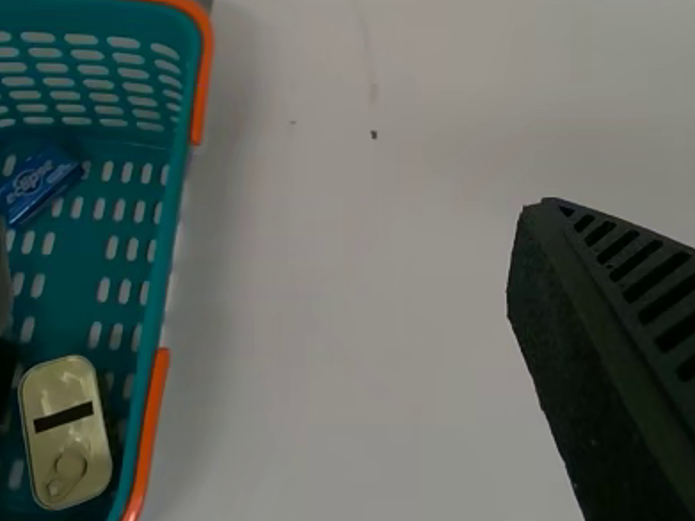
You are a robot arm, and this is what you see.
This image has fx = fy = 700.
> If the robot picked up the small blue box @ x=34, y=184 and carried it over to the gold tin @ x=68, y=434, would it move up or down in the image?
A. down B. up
A
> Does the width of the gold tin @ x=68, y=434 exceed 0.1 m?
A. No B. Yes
A
